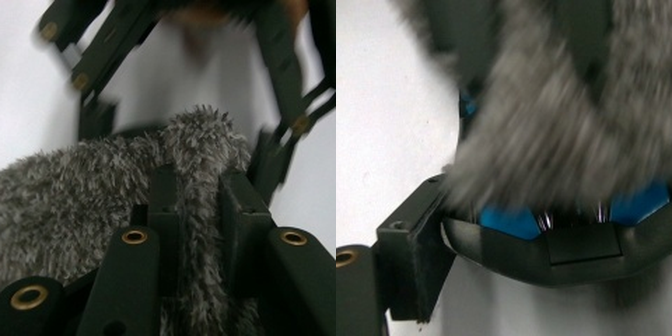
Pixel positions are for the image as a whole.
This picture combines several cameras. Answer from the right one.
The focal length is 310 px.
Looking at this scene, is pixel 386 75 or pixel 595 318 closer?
pixel 595 318

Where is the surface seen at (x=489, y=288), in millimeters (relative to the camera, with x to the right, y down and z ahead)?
(-5, 40, 100)

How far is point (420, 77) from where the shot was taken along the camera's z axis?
14.7 centimetres

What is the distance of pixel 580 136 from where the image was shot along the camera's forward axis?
0.186 ft

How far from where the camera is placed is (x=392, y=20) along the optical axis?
16.9 cm

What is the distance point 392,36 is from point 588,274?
0.154 metres

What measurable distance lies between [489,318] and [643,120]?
0.245ft

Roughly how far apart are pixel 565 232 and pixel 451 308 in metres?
0.055

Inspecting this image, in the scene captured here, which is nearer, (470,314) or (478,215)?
(478,215)

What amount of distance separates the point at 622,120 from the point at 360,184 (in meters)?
0.102

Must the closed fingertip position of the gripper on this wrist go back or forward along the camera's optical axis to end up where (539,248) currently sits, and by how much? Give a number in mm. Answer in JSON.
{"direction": "back", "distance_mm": 47}

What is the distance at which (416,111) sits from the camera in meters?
0.138

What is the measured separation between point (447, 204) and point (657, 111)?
5.5 centimetres

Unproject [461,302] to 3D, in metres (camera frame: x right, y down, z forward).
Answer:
(-0.013, 0.043, 0.099)

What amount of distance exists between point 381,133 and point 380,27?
6.9 centimetres

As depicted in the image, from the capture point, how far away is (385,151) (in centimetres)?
13.0

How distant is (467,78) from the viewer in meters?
0.057

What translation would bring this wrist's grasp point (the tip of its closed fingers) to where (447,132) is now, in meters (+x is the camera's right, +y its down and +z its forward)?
(-0.044, -0.022, 0.021)

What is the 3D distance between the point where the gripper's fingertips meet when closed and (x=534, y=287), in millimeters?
36

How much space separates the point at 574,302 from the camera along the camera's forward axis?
0.312 feet

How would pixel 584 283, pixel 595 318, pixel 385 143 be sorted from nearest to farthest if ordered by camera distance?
pixel 584 283 < pixel 595 318 < pixel 385 143

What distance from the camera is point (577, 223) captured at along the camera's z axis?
68 millimetres

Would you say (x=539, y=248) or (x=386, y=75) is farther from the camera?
(x=386, y=75)

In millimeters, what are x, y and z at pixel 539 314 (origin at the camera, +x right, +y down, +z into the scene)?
(11, 46, 95)

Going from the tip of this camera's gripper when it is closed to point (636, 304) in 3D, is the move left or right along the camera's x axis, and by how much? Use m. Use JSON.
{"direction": "right", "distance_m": 0.022}

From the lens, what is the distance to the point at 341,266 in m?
0.056

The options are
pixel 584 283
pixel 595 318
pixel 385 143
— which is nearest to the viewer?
pixel 584 283
